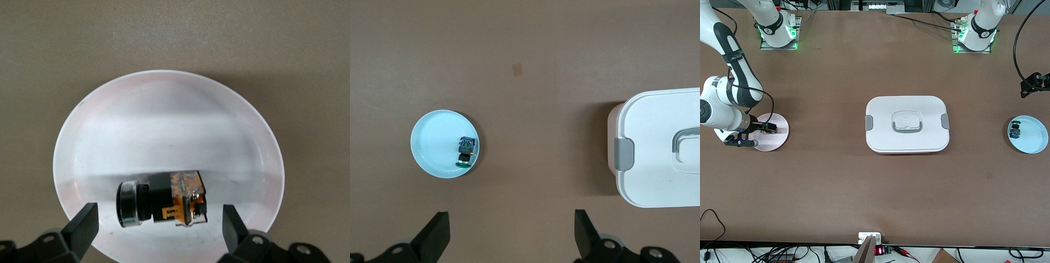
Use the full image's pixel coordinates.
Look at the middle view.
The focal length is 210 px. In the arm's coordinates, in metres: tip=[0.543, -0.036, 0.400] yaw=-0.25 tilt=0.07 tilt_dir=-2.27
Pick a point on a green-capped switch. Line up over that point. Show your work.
Green-capped switch: pixel (465, 152)
Going straight down, the gripper lands at: (527, 133)
Error right in the image ≈ -0.161 m
Error up in the image ≈ -0.039 m
Image right, in the arm's axes = (cos(yaw), sin(yaw)) = (cos(-0.25), sin(-0.25)) = (0.969, -0.247)
Image up, in the arm's axes = (-sin(yaw), cos(yaw)) = (0.247, 0.969)
Move = error right × image right + error up × image up = -0.161 × (0.969, -0.247) + (-0.039) × (0.247, 0.969) = (-0.166, 0.002) m
Target = tip + move = (0.543, -0.036) + (-0.166, 0.002) = (0.377, -0.034) m
Distance to move = √((-0.166)² + 0.002²) = 0.166 m
Already lined up (within 0.02 m)? 0.166 ≥ 0.02, so no
